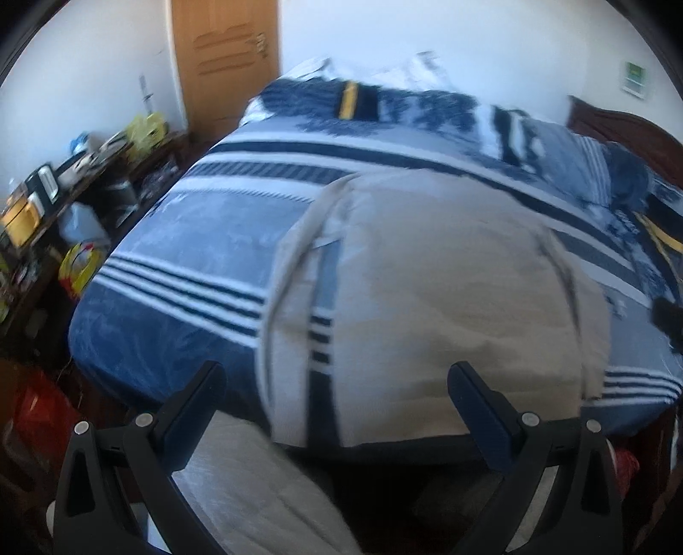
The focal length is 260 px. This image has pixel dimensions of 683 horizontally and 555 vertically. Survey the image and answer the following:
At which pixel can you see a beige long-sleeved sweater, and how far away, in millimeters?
(448, 290), 356 millimeters

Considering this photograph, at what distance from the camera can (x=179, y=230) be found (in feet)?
1.56

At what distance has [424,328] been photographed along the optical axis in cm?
33.1

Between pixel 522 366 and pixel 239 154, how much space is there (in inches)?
34.72

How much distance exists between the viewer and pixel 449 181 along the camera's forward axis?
54.9 cm

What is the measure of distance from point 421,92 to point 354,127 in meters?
0.35

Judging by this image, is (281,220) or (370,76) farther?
(370,76)

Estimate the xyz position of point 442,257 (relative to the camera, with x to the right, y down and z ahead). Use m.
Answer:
(0.164, -0.045, 0.388)

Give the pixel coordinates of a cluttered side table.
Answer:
[87, 186]

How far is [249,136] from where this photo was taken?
806mm

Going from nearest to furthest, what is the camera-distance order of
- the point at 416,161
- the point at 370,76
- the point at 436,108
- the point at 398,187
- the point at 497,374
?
the point at 497,374 < the point at 398,187 < the point at 416,161 < the point at 436,108 < the point at 370,76

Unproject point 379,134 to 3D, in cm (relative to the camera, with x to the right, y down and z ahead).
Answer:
(14.7, -52.6, 79.9)

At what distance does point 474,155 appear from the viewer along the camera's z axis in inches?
30.24

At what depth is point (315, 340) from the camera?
13.38 inches

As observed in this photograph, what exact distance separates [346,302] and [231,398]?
197 mm

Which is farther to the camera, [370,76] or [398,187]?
[370,76]

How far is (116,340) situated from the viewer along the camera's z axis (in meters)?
0.32

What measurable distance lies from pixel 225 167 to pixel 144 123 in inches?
39.43

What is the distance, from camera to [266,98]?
862mm
